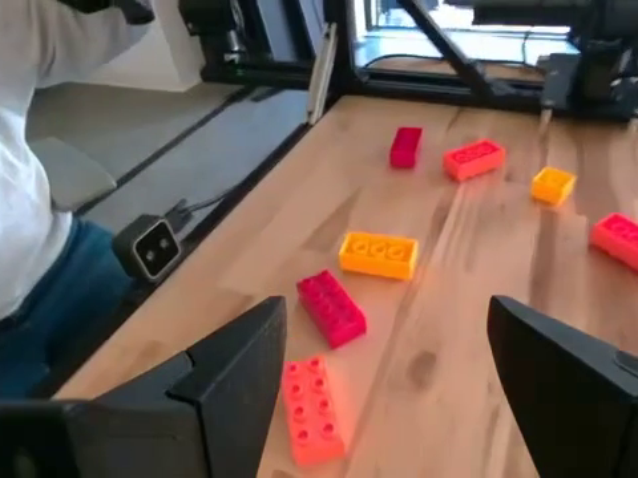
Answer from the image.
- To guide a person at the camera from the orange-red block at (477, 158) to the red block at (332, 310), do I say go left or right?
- Left
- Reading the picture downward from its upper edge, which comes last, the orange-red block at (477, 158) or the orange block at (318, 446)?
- The orange block
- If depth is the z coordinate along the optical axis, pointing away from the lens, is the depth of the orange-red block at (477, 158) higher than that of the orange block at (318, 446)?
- Yes
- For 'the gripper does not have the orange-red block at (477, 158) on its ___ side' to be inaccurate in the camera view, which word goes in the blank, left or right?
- Right
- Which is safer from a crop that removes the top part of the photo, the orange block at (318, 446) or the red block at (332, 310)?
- The orange block
